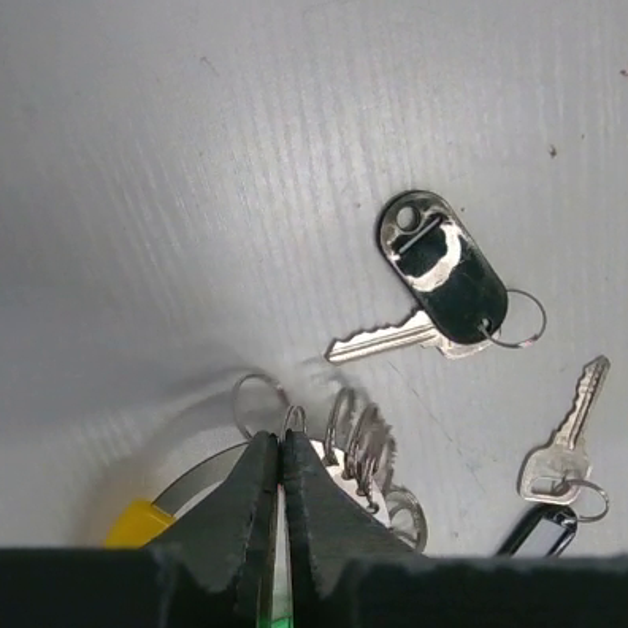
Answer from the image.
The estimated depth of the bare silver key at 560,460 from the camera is 20.8 cm.
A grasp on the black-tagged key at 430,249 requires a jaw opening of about 2.2 cm.
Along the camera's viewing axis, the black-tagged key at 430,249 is 17.0 cm out.
